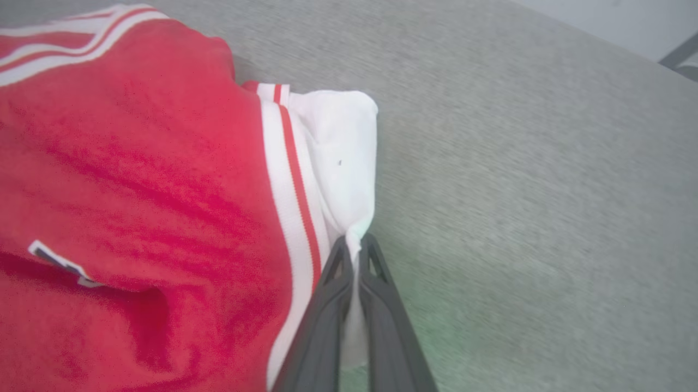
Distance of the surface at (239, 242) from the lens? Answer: 0.108m
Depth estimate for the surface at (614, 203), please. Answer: 0.162m
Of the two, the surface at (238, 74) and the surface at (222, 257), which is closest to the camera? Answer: the surface at (222, 257)
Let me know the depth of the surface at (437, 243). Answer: 0.144m
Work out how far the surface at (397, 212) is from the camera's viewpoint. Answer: 0.147m
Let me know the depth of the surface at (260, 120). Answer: 0.119m
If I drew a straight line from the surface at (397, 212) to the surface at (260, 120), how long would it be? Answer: 0.083m
